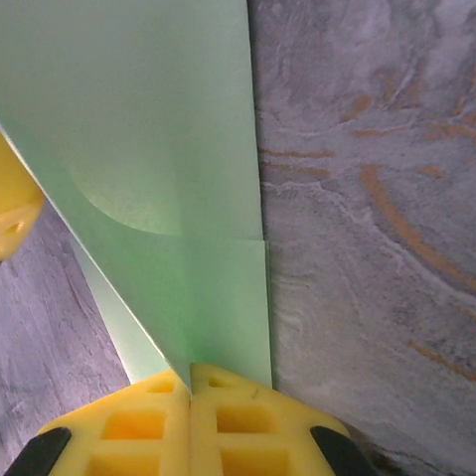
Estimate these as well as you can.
Question: Which direction along the image's vertical axis must the gripper shift to point at the curled light green paper sheet @ (136, 129)?
Answer: up

Question: Should the end effector go left or right so it's aligned with the curled light green paper sheet @ (136, 129)?
Answer: left

